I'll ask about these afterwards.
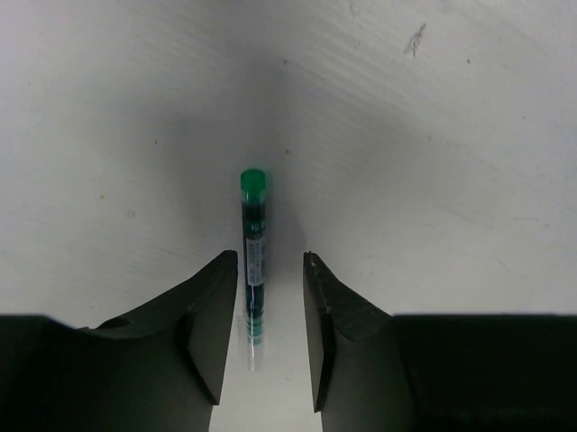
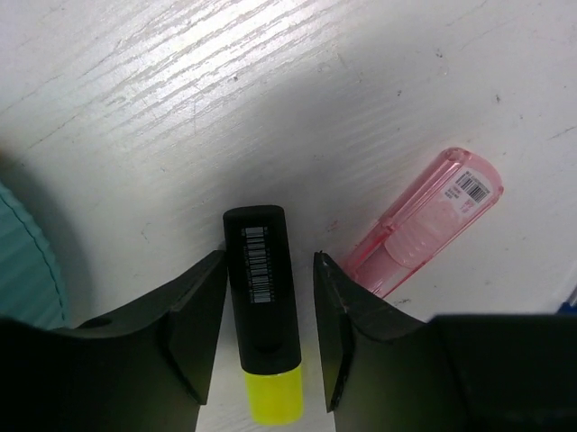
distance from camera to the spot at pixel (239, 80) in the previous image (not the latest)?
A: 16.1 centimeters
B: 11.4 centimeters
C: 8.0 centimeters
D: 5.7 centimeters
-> B
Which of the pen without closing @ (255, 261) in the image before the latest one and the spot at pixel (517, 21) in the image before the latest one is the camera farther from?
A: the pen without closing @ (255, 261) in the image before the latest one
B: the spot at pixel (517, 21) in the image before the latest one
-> A
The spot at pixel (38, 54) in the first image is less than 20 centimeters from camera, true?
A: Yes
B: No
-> A
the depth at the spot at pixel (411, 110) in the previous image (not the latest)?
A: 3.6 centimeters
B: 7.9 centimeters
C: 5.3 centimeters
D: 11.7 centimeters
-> D
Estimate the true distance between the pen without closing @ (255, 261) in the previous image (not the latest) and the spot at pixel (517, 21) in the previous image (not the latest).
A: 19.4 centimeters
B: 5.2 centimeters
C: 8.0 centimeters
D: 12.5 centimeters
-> D
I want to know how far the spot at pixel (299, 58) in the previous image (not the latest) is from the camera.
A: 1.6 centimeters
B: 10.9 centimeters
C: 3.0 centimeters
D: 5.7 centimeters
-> B
